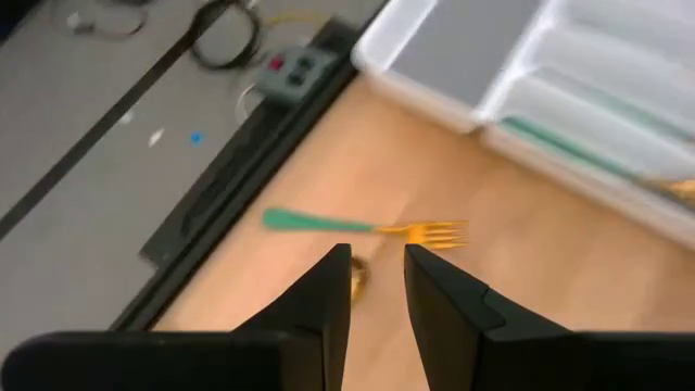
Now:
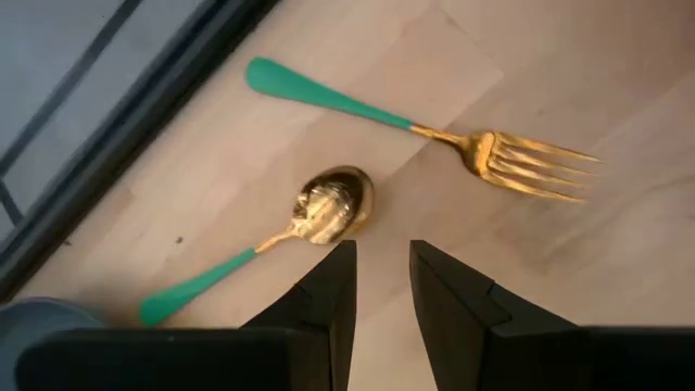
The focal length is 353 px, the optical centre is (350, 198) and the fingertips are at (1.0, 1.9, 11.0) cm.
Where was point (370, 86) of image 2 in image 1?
[343, 212]
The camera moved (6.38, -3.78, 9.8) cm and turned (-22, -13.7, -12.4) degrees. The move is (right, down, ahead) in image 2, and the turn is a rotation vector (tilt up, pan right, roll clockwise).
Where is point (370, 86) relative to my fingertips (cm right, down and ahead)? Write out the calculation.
Same point in image 1: (343, 212)
Lens distortion: small
Corrected for the turn = (343, 212) rotated by (22, 13.7, 12.4) degrees = (444, 78)
Shift in x = 444 - 370 = 74 px
Pixels from centre = 444 - 350 = 94 px
Depth = (focal length * move right - pixels from centre * move ahead) / shift = (353 * 6.38 - 94 * 9.8) / 74 = (2252.14 - 921.2) / 74 = 1330.94 / 74 = 18.0 cm
Right of the camera = (x - centre x) * depth / focal length = (370 - 350) * 18.0 / 353 = 1.0 cm
Down from the camera = (y - centre y) * depth / focal length = (86 - 198) * 18.0 / 353 = -5.7 cm
Offset = (right, down, depth) - fingertips = (1.0, -5.7, 18.0) - (1.0, 1.9, 11.0) = (0.0, -7.6, 7.0) cm
Between the fingers? no
